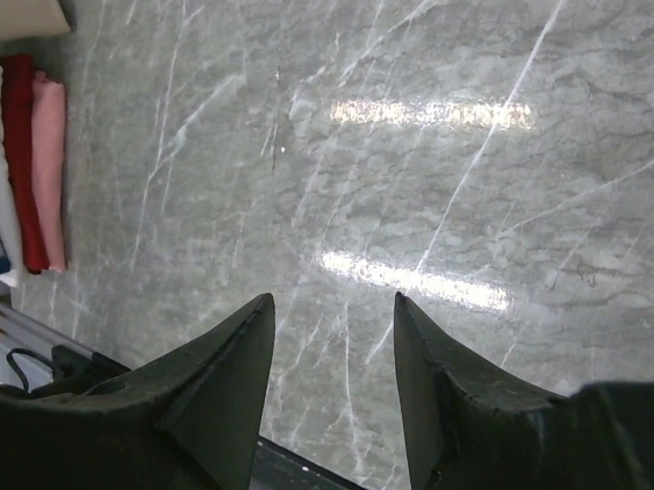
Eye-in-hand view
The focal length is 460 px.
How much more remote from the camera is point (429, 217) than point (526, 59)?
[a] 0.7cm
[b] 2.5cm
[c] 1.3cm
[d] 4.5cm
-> d
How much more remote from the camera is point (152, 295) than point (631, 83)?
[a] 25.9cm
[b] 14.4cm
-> a
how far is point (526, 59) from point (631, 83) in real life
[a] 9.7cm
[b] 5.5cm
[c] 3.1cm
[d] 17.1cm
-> b
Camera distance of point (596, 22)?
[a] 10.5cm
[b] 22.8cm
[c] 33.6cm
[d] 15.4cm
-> b
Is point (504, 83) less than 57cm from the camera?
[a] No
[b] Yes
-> b
